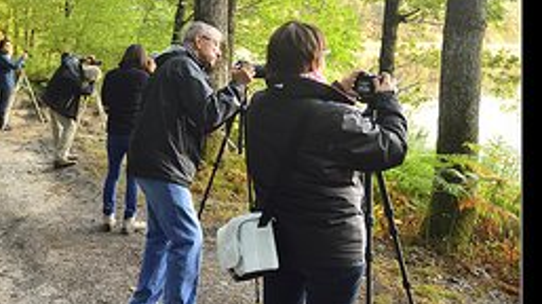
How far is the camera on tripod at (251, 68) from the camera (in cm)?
338.7
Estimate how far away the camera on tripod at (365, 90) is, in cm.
263.7
